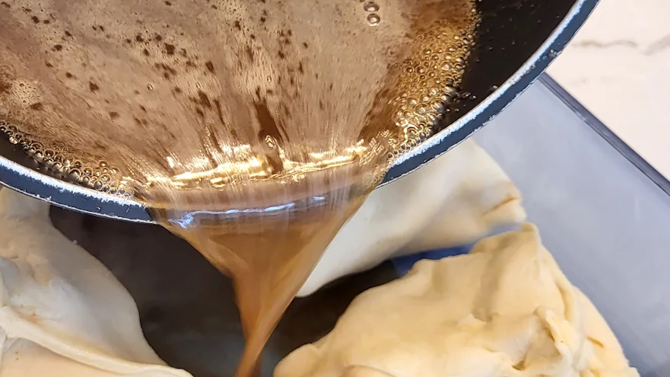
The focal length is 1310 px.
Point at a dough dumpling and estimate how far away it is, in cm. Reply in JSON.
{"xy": [423, 213], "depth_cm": 30.2}
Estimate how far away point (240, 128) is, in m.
0.245
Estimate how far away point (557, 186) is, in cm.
33.0
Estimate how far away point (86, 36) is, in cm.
24.8
